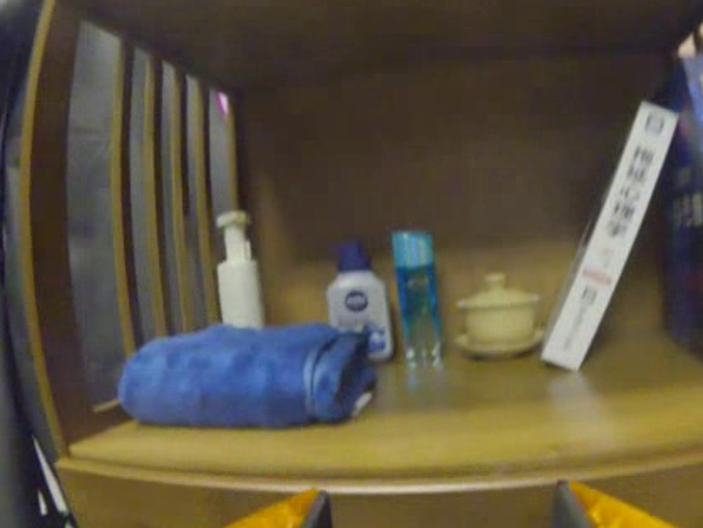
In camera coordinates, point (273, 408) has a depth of 0.343 m.
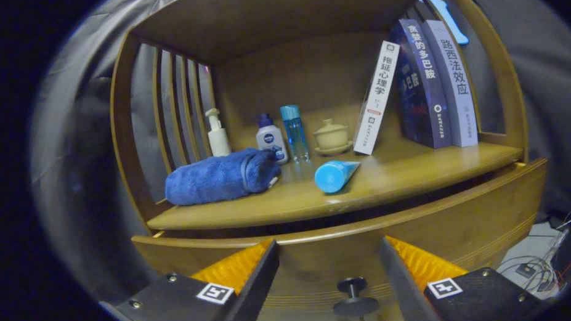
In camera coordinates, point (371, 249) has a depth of 0.131 m.
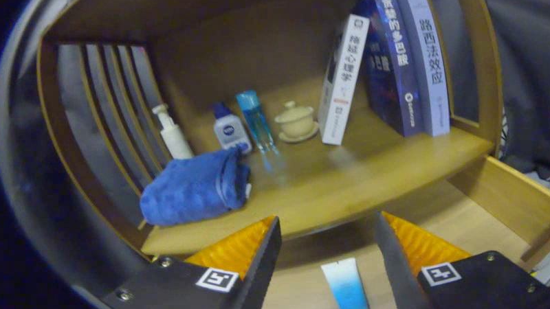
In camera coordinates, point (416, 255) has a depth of 0.079 m.
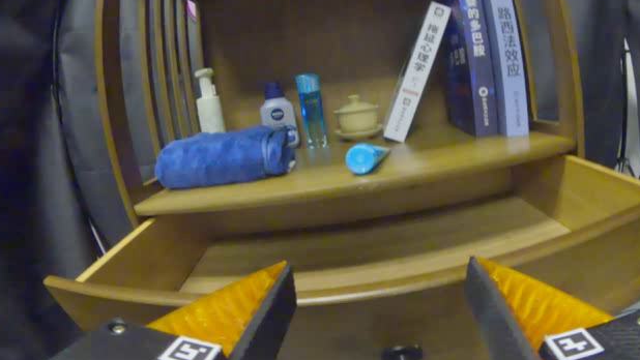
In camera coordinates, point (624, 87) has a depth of 0.736 m.
